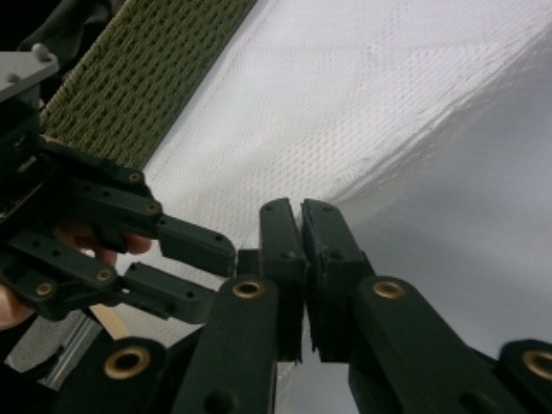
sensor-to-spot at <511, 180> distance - 20.6 cm.
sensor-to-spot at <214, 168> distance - 36.1 cm.
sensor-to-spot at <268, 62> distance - 40.1 cm.
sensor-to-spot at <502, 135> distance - 22.0 cm.
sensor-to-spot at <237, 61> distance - 44.0 cm.
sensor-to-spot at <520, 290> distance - 18.0 cm.
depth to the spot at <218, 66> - 46.4 cm.
